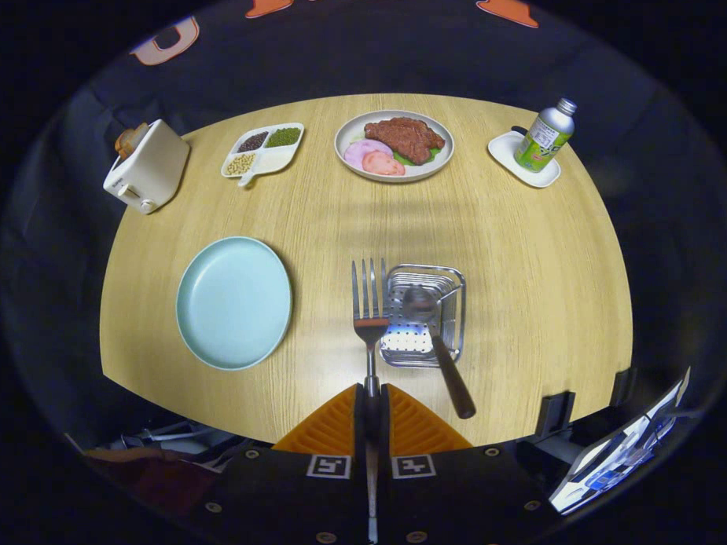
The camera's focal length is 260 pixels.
The estimated distance from the light blue plate at (233,301) to the round wooden table at (531,250) is 44.2 cm.
The z-distance from the camera to the can at (546,136) is 25.6 cm.
The real-world distance between point (540,415) and the can at (546,136) is approximately 46.6 cm.
The light blue plate at (233,301) is at a depth of 33.7 cm.
Judging by eye, point (579,294) is 28.7 cm from the camera.
Point (579,294) lies at a distance from point (361,366) of about 34.5 cm.
From the viewpoint of this photo, the round wooden table at (531,250) is 31.9 cm away.
